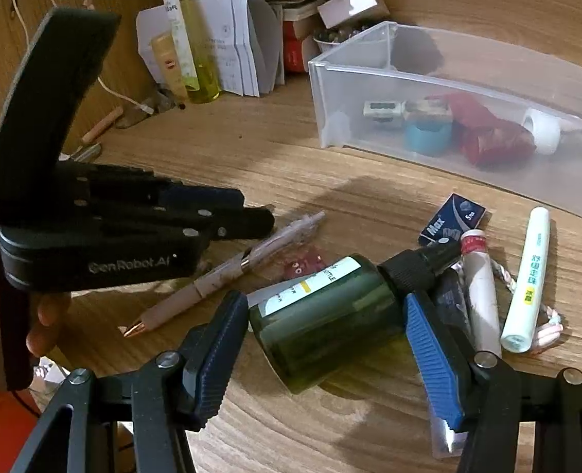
The camera depth at the spot at pixel 321,159 is 25.4 cm.
Along the camera's viewing axis, the spot at pixel 399,52 is 29.9 cm out.
From the spot at pixel 488,177 to the spot at pixel 321,159 it is 13.3 cm.
Relative to the camera, the spot at pixel 125,267 sits at a depth of 10.3 cm.
The actual distance between the spot at pixel 399,52 and the spot at pixel 451,226 is close to 23.8 cm.
From where the picture was taken, the spot at pixel 505,267 is about 15.6 cm away.
